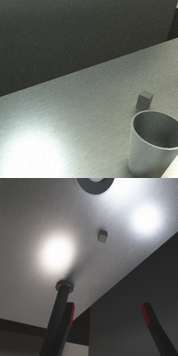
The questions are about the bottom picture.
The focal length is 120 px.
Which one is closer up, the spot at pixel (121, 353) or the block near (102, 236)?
The block near (102, 236)

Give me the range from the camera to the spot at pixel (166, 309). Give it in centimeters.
About 57.7 cm

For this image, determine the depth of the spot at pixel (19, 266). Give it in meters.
About 0.522 m

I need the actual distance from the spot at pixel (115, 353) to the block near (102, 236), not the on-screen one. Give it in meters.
About 0.805 m

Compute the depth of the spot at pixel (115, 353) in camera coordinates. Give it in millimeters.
About 753 mm

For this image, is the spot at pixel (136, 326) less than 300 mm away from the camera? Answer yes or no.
No

